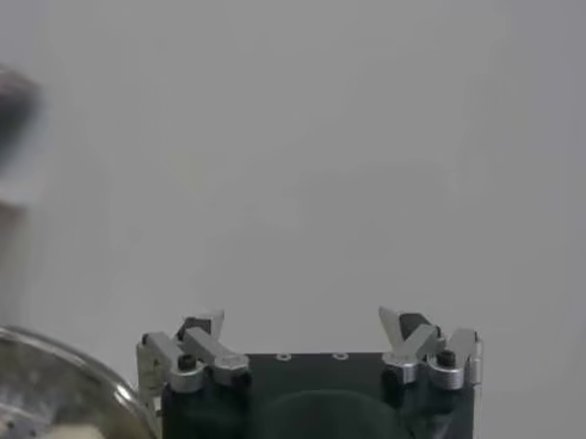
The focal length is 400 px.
A string stretched from pixel column 155, row 158 to pixel column 14, row 48 would measure 80.3 cm.
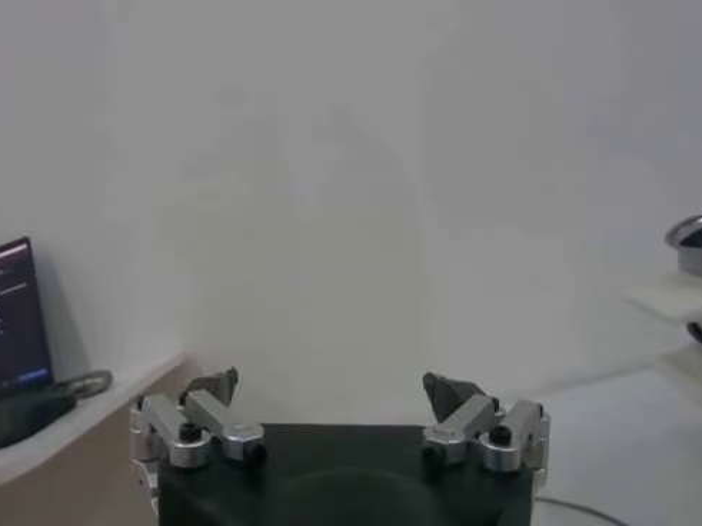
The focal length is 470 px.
A string stretched from pixel column 656, row 433 to pixel column 90, row 343 would measure 79.2 cm.
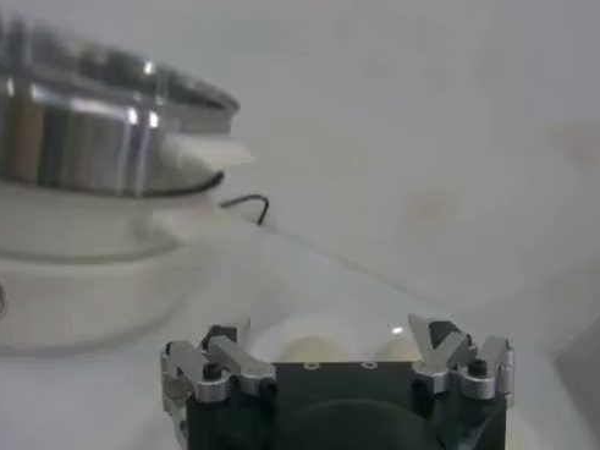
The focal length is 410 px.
A string stretched from pixel column 213, row 300 to pixel column 534, row 354 would measure 48.9 cm.
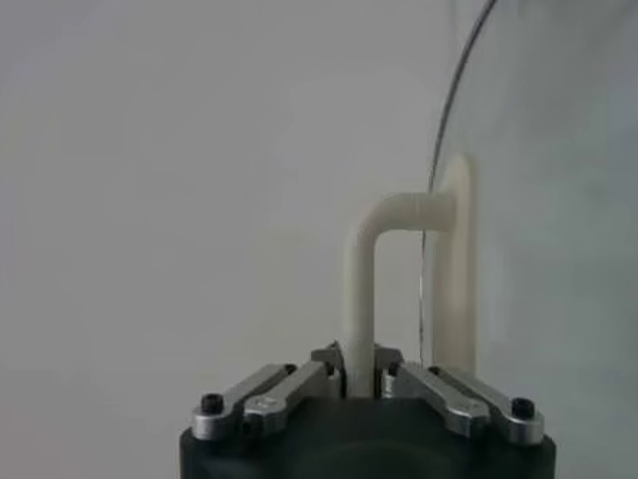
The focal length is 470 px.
A string stretched from pixel column 136, row 255 to pixel column 35, row 278 would measure 12.1 cm.
